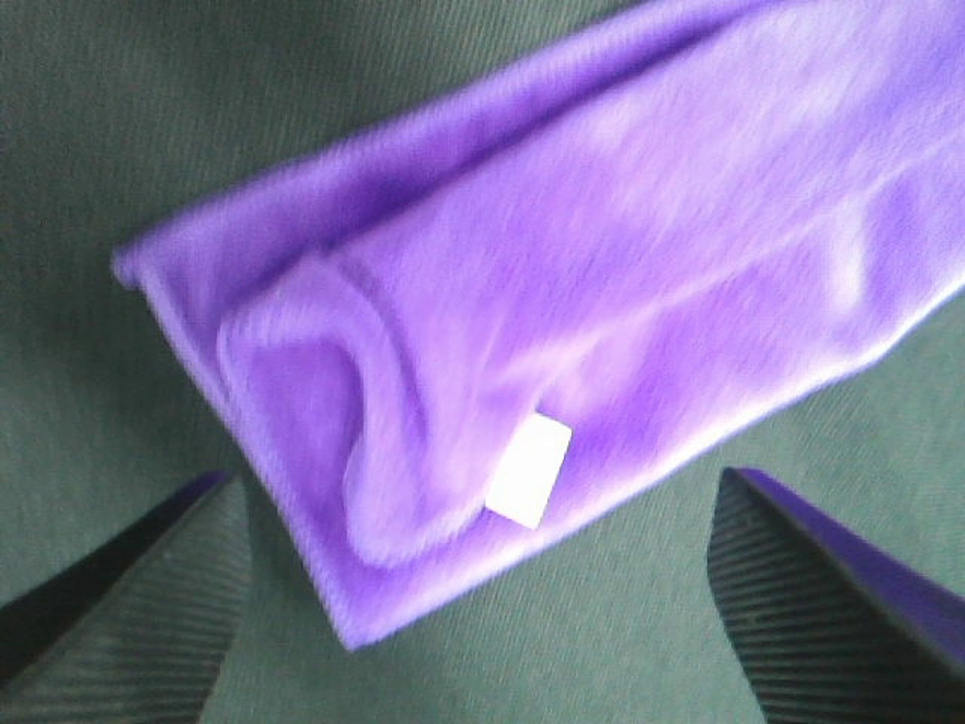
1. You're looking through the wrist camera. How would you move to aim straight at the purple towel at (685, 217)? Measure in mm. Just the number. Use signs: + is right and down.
[+64, -24]
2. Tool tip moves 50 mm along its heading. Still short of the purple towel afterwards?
Yes.
